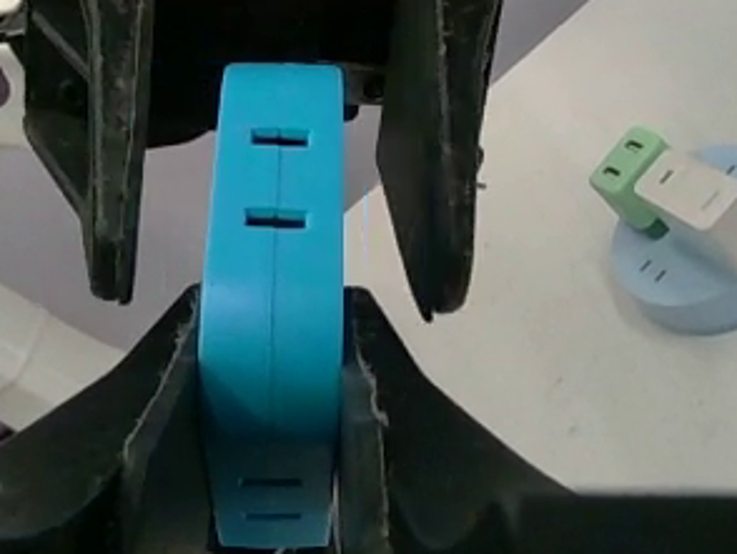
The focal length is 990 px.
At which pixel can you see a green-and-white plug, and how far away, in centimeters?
(670, 194), 46.4 centimeters

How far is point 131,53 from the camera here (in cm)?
15.1

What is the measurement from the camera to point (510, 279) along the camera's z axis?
0.644m

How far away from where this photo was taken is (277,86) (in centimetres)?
13.1

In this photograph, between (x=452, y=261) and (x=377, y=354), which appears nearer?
(x=377, y=354)

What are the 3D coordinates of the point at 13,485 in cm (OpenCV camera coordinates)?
(-2.8, 1.6, 7.6)

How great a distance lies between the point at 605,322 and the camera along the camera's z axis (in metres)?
0.568

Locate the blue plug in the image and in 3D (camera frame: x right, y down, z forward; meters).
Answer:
[277, 186], at (-0.012, -0.011, 0.122)

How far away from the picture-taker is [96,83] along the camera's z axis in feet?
0.495

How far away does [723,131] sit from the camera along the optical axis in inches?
22.92

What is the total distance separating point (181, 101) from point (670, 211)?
1.008 feet

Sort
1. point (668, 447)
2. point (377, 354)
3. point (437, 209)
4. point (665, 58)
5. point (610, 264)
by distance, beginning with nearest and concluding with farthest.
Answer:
point (377, 354) < point (437, 209) < point (668, 447) < point (610, 264) < point (665, 58)

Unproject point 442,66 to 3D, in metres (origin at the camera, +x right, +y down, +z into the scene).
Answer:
(0.012, -0.035, 0.163)

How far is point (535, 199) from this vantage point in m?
0.669

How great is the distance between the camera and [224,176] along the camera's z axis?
4.81 inches

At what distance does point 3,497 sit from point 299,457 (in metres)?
0.052

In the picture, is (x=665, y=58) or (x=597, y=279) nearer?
(x=597, y=279)

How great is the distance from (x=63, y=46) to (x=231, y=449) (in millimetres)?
105

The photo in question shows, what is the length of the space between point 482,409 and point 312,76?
48.4 centimetres
